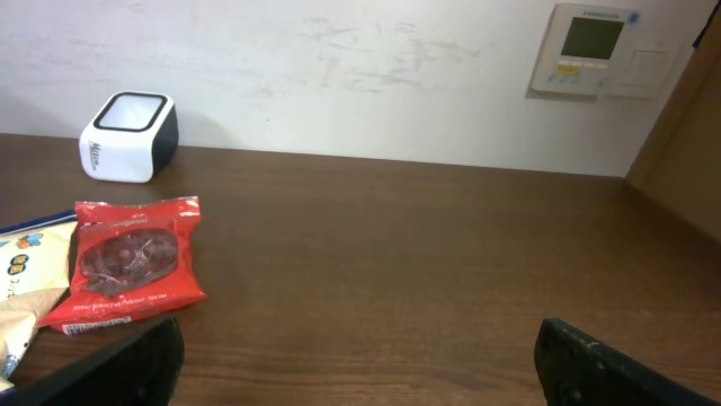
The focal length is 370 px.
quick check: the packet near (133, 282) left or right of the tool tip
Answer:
Left.
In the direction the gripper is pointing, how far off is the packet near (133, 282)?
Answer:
16.5 centimetres.
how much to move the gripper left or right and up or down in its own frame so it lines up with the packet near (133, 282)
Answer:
Left 18.1 centimetres and down 10.9 centimetres.
